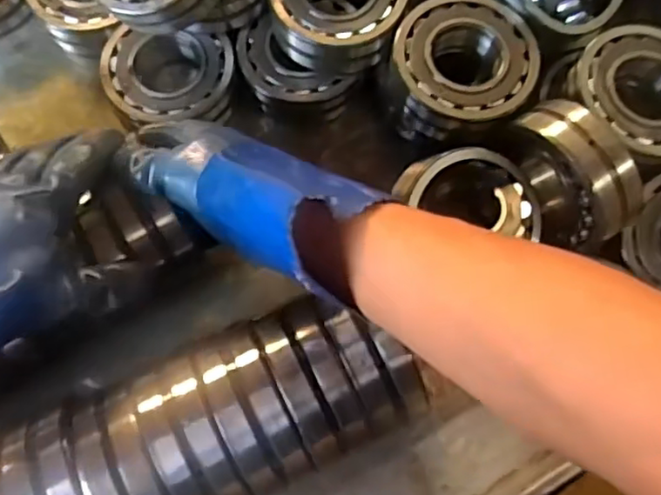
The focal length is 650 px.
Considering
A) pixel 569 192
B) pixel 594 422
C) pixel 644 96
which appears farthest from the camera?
pixel 644 96

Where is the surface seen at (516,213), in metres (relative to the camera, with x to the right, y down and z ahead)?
(0.143, -0.026, 0.496)

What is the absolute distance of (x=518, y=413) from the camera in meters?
0.30

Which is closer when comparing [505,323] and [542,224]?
[505,323]

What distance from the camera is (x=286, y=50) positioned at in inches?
22.35

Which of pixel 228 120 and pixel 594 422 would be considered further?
pixel 228 120

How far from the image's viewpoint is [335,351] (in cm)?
42.2

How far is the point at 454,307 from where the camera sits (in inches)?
12.03

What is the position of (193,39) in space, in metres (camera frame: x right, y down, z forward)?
(-0.119, -0.181, 0.553)

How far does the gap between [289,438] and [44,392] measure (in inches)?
7.72

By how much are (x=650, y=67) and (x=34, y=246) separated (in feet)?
1.59

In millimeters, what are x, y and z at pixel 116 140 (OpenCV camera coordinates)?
(-152, -76, 455)

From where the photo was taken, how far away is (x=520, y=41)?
0.52m

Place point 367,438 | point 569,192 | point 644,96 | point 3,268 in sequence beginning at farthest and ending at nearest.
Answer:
point 644,96, point 569,192, point 367,438, point 3,268

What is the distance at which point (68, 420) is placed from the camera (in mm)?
415

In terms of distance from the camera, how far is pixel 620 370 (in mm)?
250

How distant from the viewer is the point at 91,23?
56.3cm

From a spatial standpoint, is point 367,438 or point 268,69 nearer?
point 367,438

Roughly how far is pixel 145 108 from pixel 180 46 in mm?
64

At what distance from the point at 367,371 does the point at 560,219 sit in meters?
0.22

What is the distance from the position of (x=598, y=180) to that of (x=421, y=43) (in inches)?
6.87

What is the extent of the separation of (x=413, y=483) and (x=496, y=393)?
0.22 m

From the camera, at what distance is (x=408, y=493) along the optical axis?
489 mm
